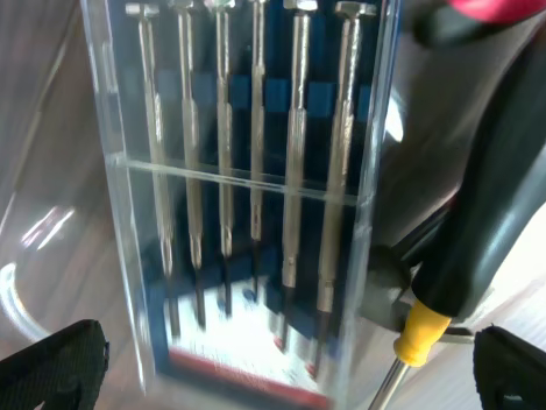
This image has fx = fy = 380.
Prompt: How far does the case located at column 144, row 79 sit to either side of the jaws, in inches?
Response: Best guess: 1.6in to the left.

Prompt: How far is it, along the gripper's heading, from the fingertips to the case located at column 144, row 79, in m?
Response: I'd say 0.041m.

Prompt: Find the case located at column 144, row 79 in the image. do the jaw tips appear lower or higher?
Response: The jaw tips are lower in the image.

